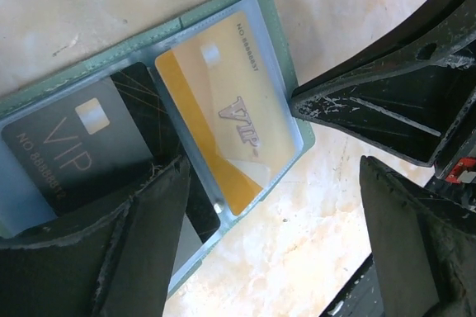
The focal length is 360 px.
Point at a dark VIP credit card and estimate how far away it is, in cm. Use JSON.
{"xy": [81, 145], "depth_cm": 12.3}
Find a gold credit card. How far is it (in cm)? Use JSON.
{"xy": [214, 73], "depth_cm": 16.0}
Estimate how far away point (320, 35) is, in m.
0.230
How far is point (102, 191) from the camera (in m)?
0.129
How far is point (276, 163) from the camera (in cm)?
19.6
